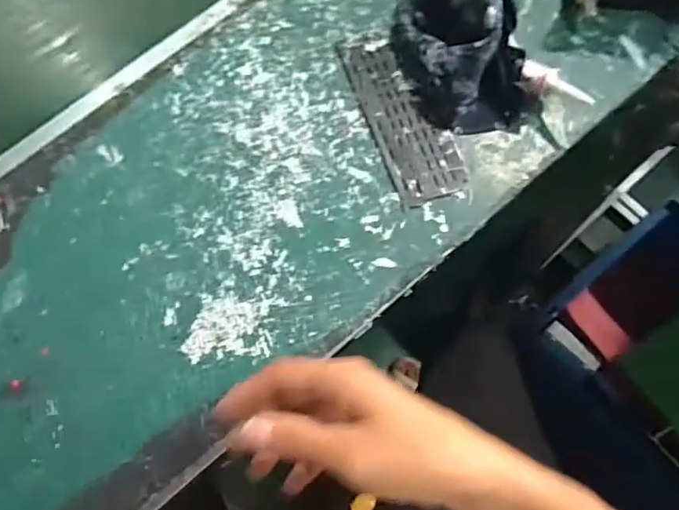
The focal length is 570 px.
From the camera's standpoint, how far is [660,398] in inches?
38.11

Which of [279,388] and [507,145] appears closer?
[279,388]

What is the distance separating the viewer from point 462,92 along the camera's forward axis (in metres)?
0.44

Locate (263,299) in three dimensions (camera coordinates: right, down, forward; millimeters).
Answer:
(-56, 34, 410)

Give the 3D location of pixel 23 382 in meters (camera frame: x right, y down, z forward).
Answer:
(-0.221, 0.090, 0.387)

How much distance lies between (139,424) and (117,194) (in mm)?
174

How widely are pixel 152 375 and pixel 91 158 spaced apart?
6.96 inches

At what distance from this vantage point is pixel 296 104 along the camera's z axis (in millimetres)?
465

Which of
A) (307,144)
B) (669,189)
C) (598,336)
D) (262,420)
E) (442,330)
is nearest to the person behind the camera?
(262,420)

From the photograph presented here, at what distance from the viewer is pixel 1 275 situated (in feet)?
1.36

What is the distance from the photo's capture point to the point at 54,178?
0.44 m

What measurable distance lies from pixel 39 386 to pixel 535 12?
0.49 metres

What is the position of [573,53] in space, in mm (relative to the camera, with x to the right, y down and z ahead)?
(192, -163, 485)

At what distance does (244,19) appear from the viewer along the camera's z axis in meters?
0.49

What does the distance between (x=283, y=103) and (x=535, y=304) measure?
32.41 inches

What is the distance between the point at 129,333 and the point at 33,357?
0.226 ft

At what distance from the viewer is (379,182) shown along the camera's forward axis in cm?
44.3

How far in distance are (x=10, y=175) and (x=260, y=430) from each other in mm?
308

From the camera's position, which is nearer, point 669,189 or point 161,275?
point 161,275

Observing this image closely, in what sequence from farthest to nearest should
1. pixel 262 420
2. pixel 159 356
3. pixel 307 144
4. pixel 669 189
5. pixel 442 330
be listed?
pixel 669 189, pixel 442 330, pixel 307 144, pixel 159 356, pixel 262 420

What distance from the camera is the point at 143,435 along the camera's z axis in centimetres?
38.0

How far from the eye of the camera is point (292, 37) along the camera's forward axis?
48.6 centimetres

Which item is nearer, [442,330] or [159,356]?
[159,356]
